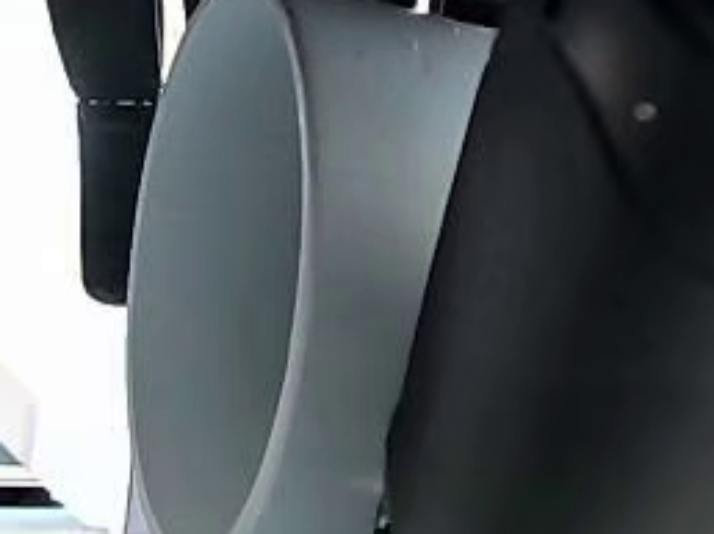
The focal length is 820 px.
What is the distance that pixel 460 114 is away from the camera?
0.294 ft

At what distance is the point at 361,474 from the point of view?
0.085 metres

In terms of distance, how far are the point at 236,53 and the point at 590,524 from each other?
81 millimetres

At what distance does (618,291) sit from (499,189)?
0.012 meters

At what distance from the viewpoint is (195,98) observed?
122 mm

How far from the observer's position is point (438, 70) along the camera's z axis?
0.297 feet

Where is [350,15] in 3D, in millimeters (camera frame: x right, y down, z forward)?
(-1, -28, 90)

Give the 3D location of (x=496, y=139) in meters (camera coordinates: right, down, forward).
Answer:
(0.010, -0.009, 0.059)

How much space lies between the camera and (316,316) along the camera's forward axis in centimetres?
7.8

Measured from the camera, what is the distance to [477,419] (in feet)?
0.205

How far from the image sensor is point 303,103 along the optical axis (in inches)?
3.16

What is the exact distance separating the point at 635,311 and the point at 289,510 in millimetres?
47

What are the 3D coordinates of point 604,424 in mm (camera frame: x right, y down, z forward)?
(16, 10, 55)

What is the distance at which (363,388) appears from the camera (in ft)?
0.266

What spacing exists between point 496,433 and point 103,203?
0.352 feet

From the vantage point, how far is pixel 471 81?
3.67 inches

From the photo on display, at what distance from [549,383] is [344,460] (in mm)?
32
